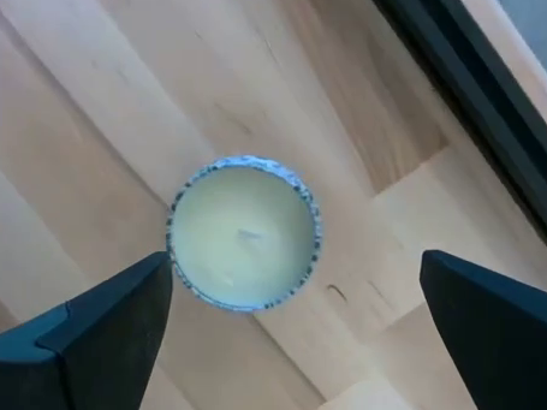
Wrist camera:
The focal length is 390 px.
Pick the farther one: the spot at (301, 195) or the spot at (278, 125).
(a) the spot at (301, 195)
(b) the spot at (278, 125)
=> (b) the spot at (278, 125)
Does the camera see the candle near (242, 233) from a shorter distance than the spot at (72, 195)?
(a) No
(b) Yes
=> (b) Yes
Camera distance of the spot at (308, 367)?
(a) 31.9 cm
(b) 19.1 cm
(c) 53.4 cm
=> (b) 19.1 cm
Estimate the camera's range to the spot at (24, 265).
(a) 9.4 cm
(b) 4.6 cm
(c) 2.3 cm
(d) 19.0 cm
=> (d) 19.0 cm
